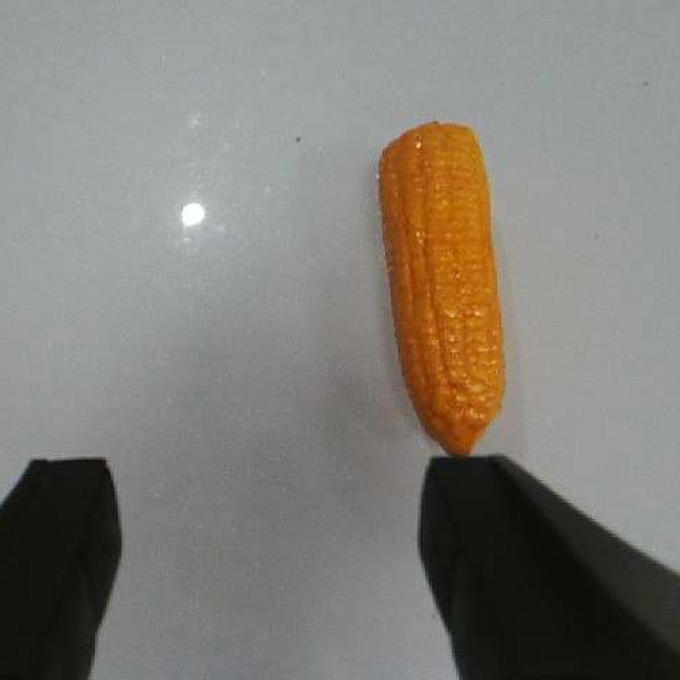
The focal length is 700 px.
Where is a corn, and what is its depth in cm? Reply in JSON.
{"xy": [444, 308], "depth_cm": 25.9}
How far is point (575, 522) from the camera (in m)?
0.09
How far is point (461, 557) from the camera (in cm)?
9.3
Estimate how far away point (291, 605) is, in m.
0.27
